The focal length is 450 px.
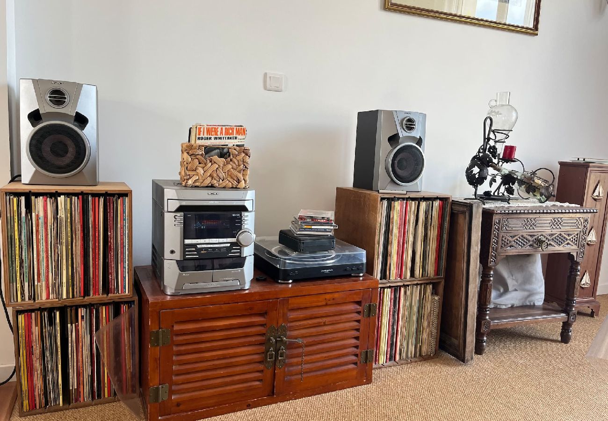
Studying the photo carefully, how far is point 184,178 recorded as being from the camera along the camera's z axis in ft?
5.23

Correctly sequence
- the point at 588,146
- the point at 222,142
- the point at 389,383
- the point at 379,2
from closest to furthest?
the point at 222,142 < the point at 389,383 < the point at 379,2 < the point at 588,146

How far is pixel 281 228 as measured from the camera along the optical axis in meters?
2.26

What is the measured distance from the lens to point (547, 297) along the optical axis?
2.87 meters

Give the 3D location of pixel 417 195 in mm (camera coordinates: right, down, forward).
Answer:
(509, -68, 2020)

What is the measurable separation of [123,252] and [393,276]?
115 cm

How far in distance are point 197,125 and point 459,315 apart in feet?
4.84

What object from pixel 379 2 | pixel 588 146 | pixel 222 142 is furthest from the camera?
pixel 588 146

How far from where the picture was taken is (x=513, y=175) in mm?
2379

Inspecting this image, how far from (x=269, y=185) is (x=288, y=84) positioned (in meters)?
0.49

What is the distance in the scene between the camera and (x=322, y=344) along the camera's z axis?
178cm

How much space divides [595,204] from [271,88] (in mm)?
2075

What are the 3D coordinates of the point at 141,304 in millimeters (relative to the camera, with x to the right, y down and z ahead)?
(-604, 350, 1672)

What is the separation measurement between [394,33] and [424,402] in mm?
1765

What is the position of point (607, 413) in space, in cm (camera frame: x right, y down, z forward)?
(118, 79, 175)

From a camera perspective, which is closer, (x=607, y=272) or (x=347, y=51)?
(x=347, y=51)

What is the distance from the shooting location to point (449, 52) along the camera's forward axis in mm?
2477

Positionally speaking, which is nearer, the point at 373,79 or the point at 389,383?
the point at 389,383

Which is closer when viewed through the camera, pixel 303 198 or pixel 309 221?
pixel 309 221

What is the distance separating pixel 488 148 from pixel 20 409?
2377 millimetres

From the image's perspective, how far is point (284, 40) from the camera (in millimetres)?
2111

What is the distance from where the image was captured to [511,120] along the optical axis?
242 centimetres

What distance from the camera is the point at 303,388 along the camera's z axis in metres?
1.76
